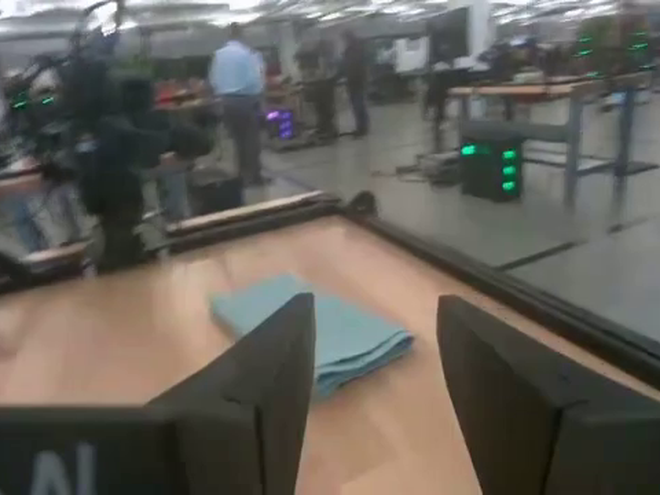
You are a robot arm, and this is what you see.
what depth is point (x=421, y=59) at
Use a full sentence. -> In camera coordinates, point (x=421, y=59) has a depth of 386.6 cm.
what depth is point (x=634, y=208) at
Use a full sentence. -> In camera coordinates, point (x=634, y=208) has a depth of 285.6 cm.
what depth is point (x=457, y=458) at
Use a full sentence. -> In camera coordinates, point (x=457, y=458) has a depth of 28.5 cm.
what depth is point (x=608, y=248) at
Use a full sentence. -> In camera coordinates, point (x=608, y=248) has a depth of 236.5 cm.
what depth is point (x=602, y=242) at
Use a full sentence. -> In camera coordinates, point (x=602, y=242) has a depth of 243.0 cm.
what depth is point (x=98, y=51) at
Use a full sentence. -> In camera coordinates, point (x=98, y=51) has a depth of 56.9 cm.
